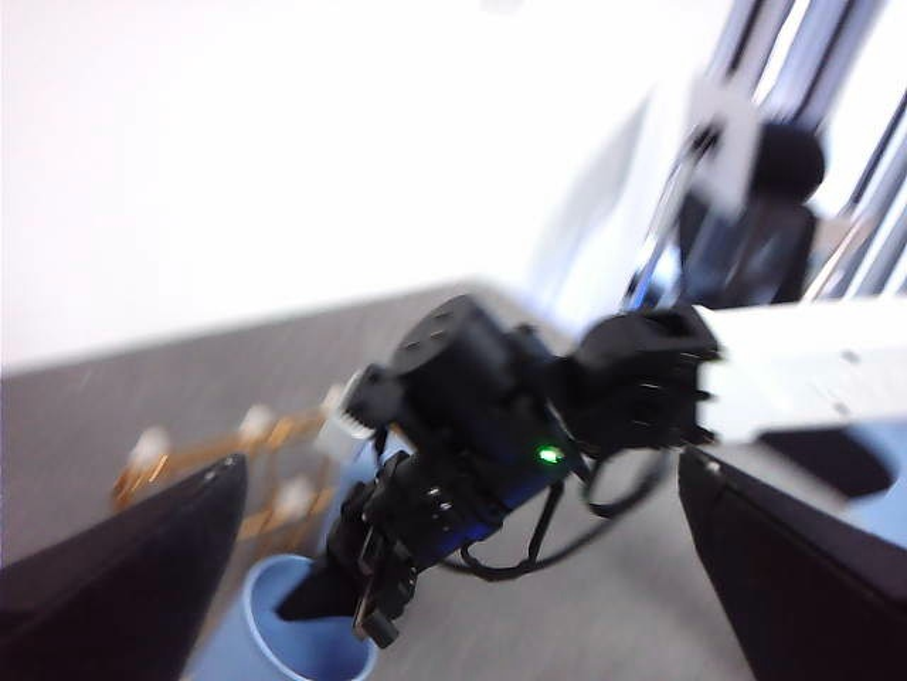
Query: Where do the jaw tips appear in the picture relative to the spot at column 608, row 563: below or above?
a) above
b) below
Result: a)
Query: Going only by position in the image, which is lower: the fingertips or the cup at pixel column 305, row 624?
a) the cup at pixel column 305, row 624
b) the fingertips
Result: a)
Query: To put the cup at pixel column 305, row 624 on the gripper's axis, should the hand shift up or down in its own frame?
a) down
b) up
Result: a)
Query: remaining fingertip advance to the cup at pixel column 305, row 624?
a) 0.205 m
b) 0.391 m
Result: a)
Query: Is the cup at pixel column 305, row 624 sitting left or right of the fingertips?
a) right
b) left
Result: b)
